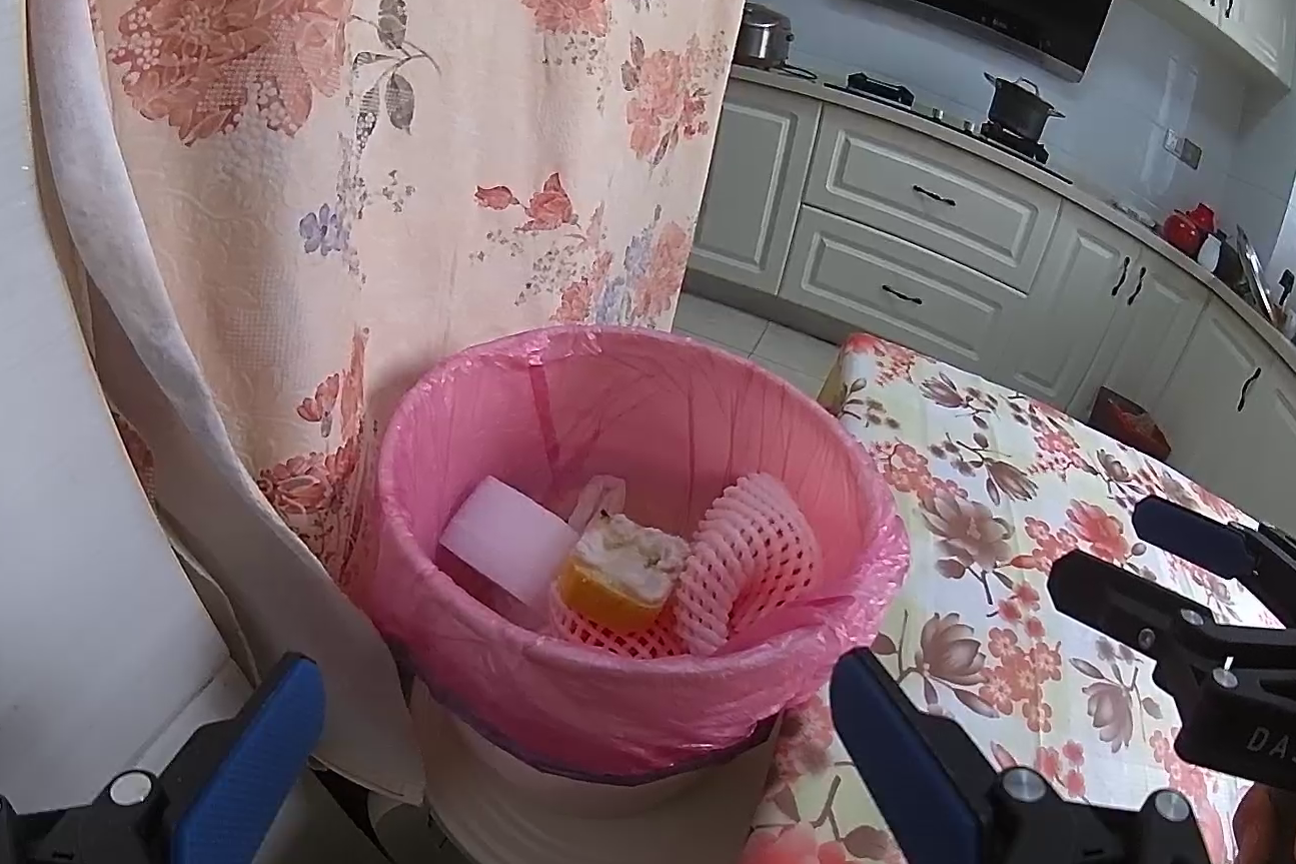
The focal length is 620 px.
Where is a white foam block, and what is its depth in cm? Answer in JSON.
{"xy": [501, 542], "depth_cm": 34.8}
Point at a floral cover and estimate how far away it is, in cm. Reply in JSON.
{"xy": [1032, 547], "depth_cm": 36.2}
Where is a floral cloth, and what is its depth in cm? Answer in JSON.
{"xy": [401, 76], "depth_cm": 24.4}
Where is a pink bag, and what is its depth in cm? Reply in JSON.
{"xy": [631, 689], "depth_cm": 19.9}
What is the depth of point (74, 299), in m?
0.141
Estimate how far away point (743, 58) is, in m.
1.485
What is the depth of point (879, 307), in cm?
165.0
